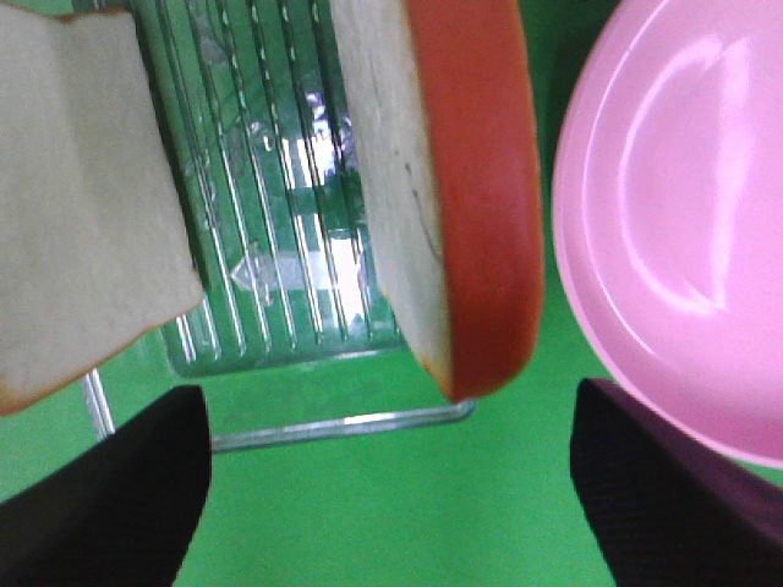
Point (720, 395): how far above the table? About 0.6 inches.
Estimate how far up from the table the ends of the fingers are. About 5.0 inches.
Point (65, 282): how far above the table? About 3.0 inches.
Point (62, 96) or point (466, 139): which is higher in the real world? Point (466, 139).
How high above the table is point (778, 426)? About 0.8 inches.
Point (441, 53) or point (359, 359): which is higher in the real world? Point (441, 53).
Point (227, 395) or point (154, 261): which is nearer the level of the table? Point (227, 395).
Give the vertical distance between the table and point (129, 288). About 2.0 inches.
